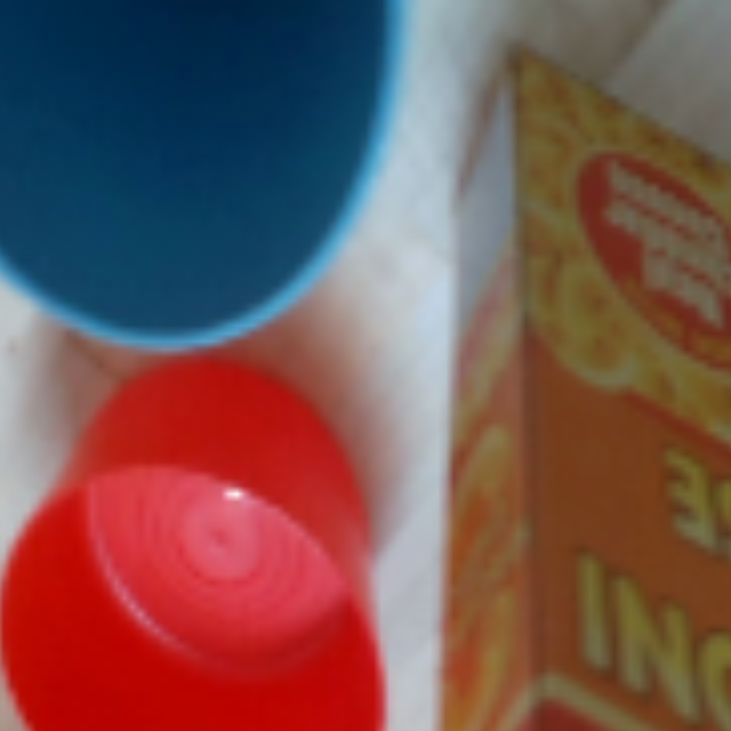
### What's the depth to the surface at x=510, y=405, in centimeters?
17.3

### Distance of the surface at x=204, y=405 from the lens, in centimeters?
26.7

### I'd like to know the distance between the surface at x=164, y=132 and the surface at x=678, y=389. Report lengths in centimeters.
10.1

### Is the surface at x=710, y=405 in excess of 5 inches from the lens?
yes

